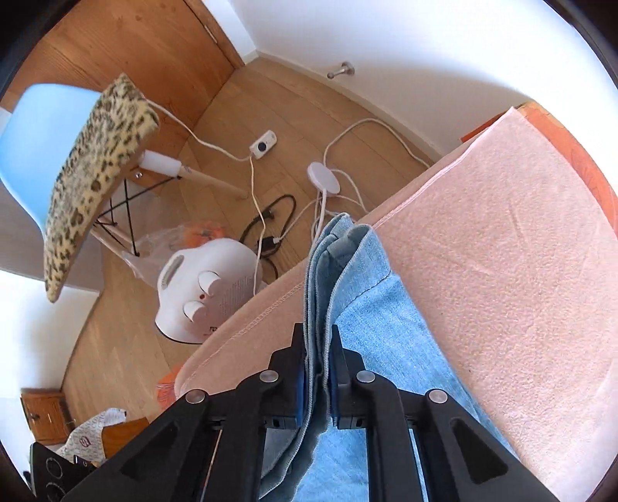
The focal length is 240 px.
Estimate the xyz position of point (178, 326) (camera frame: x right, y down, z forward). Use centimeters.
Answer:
(-23.5, 10.7, 36.8)

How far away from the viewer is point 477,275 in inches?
5.52

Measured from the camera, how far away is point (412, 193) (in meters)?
0.170

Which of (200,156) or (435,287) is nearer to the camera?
(435,287)

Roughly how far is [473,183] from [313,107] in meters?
0.669

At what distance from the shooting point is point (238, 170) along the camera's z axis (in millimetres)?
674

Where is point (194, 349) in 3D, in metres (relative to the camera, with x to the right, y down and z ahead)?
(-0.341, 0.241, 0.606)

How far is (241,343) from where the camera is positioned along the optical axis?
17.6cm

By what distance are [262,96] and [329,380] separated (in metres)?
0.965

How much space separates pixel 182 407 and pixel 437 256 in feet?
0.556

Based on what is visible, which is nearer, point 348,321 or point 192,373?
point 348,321

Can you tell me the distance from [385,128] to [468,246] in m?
0.562

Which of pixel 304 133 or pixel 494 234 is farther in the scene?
pixel 304 133

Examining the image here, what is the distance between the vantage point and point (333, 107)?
0.622m

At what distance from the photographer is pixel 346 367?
0.083 metres

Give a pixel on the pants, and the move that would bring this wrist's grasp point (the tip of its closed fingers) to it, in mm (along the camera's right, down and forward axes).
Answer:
(371,328), offset (33, -1, 1)

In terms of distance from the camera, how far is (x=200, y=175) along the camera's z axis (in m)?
0.516

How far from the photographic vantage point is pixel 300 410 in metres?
0.067

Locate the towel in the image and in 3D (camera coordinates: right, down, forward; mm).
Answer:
[502,251], at (144, -11, 136)
